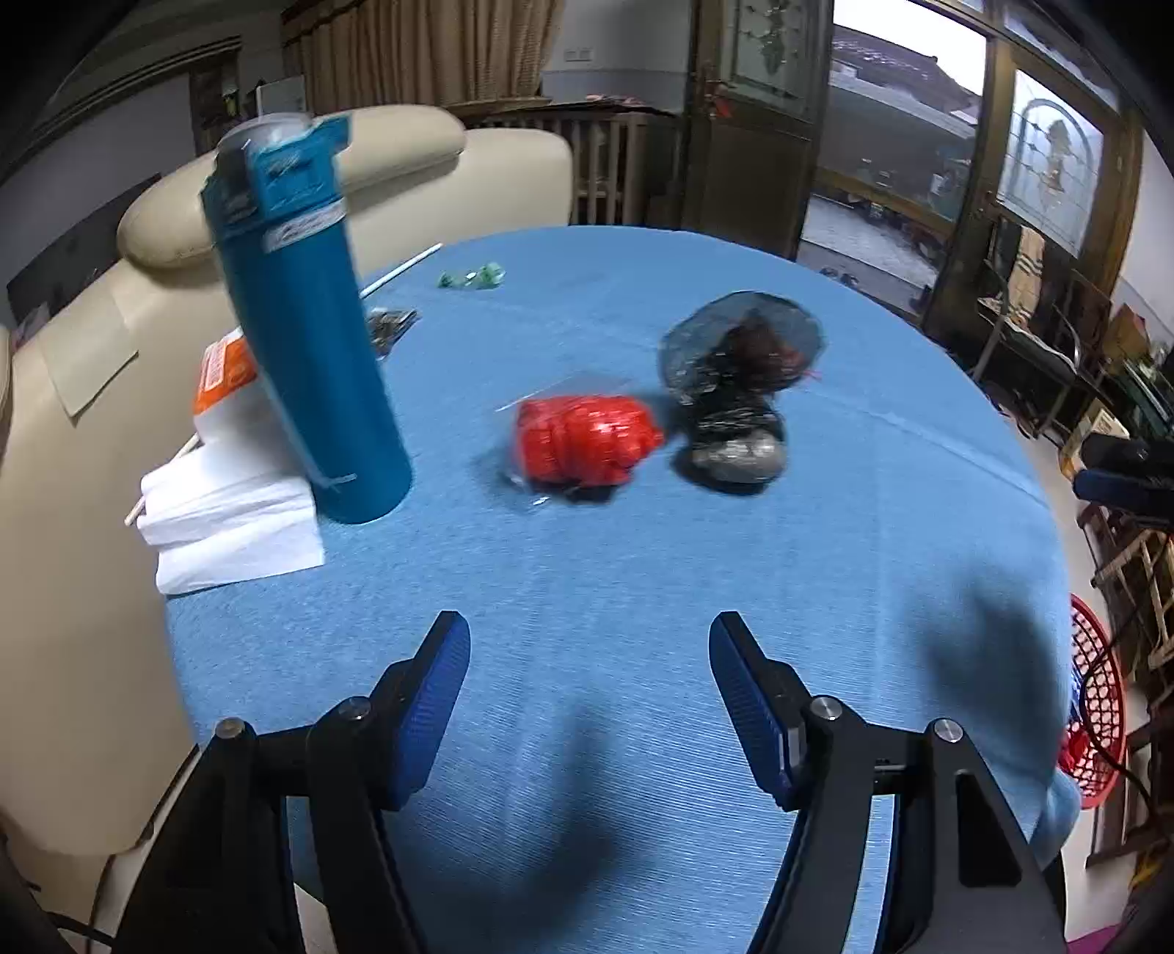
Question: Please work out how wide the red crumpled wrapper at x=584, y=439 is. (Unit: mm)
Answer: about 53 mm

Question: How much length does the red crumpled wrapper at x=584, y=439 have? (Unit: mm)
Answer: about 87 mm

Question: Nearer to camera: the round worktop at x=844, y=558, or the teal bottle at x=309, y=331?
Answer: the teal bottle

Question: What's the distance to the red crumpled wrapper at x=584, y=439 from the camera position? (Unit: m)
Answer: about 0.234 m

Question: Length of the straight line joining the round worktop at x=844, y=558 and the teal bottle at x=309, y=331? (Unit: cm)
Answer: about 30.5 cm

